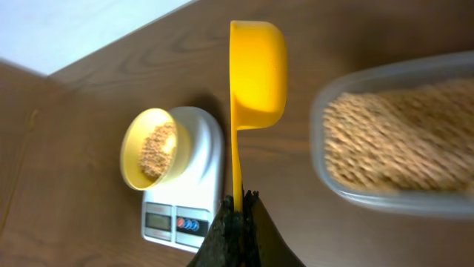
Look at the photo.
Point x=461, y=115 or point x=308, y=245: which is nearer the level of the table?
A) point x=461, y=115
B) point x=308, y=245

B

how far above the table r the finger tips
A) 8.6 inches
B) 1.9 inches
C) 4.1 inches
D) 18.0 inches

A

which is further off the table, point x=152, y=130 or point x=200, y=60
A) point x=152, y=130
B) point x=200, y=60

A

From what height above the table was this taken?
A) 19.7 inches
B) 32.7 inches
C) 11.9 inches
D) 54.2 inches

C

